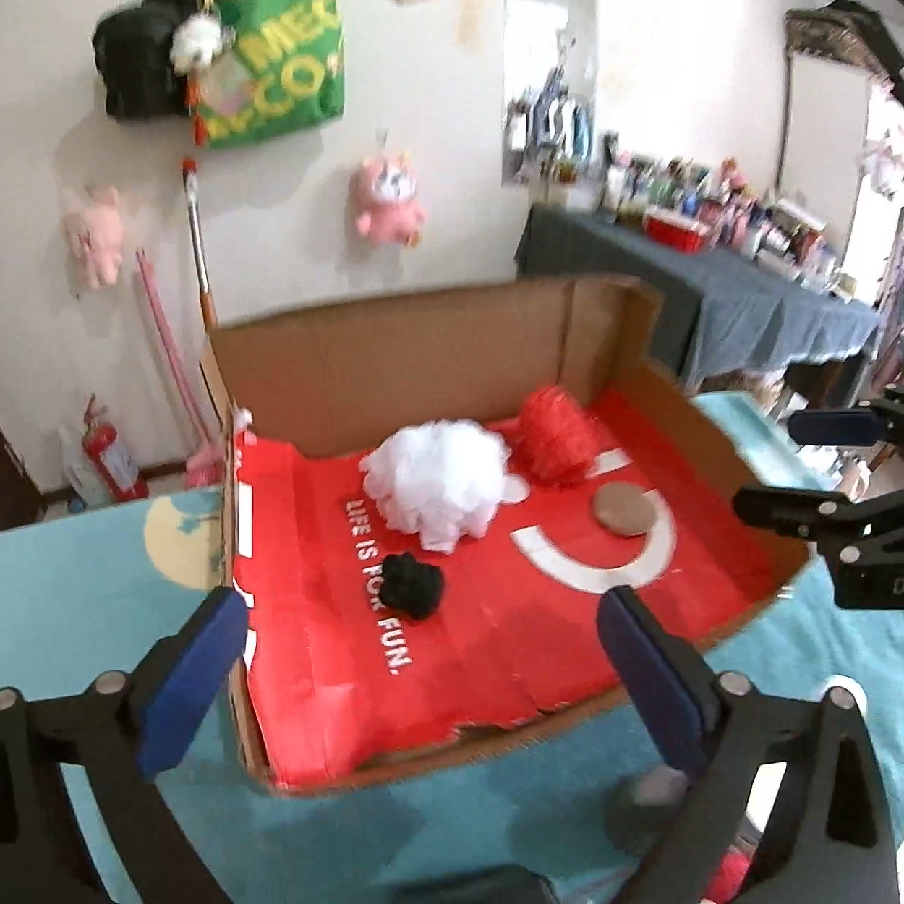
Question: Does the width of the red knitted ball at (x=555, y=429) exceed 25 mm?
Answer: Yes

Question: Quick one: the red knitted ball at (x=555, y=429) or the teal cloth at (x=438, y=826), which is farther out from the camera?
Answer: red knitted ball

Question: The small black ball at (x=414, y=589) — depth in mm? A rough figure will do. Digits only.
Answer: 257

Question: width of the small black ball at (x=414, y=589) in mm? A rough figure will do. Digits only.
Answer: 38

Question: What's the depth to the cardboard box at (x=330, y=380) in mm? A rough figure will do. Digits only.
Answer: 327

